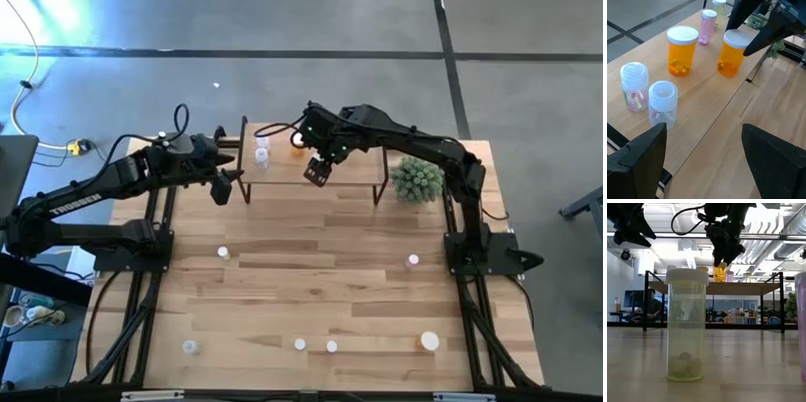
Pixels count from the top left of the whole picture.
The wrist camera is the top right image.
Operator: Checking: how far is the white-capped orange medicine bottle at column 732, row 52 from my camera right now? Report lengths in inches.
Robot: approximately 11 inches
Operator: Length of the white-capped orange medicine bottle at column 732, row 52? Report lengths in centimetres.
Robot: approximately 8 centimetres
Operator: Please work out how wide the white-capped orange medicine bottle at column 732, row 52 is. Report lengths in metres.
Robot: approximately 0.04 metres
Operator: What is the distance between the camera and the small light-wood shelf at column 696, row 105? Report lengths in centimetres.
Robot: approximately 27 centimetres
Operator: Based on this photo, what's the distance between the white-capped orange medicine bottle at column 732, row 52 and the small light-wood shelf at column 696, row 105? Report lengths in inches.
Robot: approximately 4 inches
